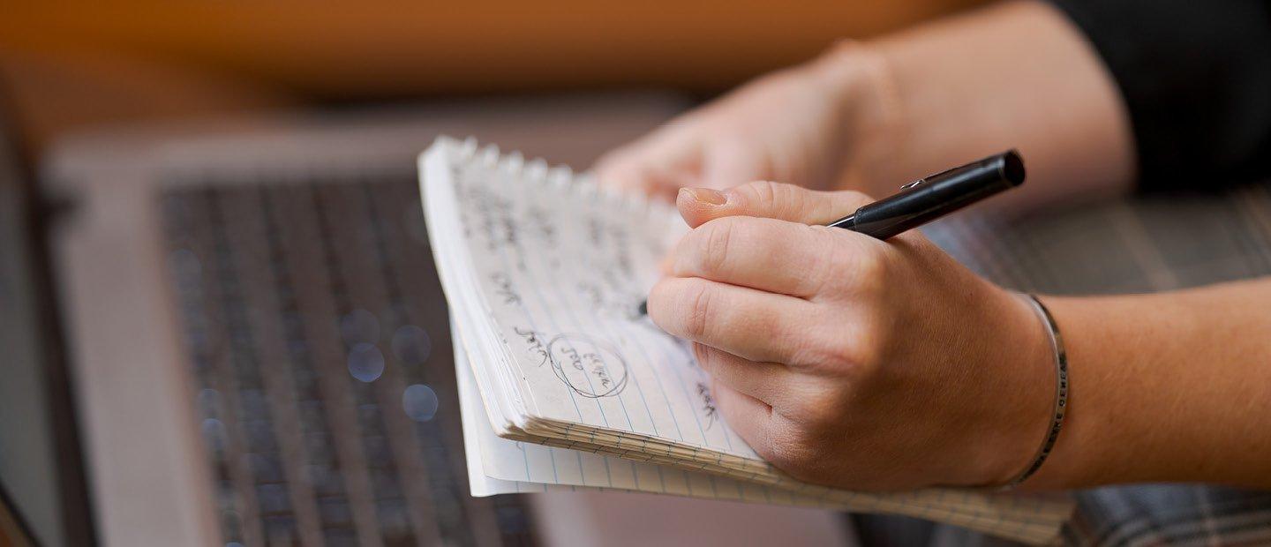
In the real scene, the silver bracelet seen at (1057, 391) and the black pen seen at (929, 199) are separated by 9 cm, point to point.
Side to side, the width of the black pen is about 1 cm.
